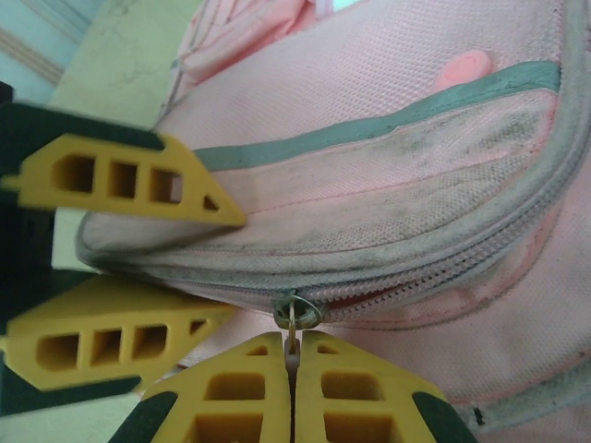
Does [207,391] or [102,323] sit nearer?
[207,391]

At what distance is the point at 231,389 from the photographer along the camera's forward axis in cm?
7.4

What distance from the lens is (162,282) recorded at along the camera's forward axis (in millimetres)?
121

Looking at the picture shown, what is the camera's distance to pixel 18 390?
3.57 inches

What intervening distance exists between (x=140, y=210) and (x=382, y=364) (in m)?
0.072

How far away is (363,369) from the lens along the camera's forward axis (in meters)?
0.072

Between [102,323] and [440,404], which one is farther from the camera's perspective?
[102,323]

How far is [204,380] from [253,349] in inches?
0.61

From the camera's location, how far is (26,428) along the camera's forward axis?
0.352 meters

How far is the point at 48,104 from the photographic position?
0.566 meters

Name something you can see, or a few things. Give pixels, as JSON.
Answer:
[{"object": "zip slider", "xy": [296, 312]}, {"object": "backpack", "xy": [406, 120]}]

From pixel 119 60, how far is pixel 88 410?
1.429 ft

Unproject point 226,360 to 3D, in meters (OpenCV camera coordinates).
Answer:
(-0.015, 0.030, 0.076)

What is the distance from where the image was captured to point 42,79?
556 mm

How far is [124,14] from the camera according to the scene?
538 millimetres

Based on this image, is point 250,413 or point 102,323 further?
point 102,323

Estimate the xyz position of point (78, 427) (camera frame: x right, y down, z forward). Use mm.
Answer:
(-197, 187, 321)
